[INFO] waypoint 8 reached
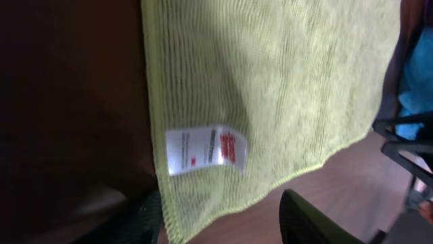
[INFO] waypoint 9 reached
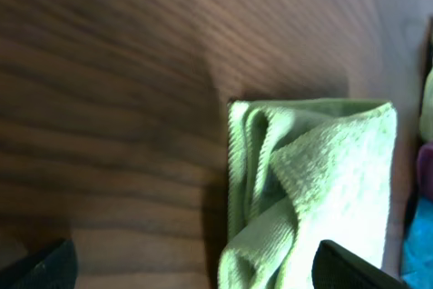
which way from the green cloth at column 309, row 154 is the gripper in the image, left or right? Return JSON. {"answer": "left"}
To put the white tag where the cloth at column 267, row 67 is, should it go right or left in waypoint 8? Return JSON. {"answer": "right"}
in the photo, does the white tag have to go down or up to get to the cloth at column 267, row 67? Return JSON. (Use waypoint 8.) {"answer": "up"}
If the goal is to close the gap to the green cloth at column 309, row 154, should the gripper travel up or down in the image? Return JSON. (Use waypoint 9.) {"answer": "up"}
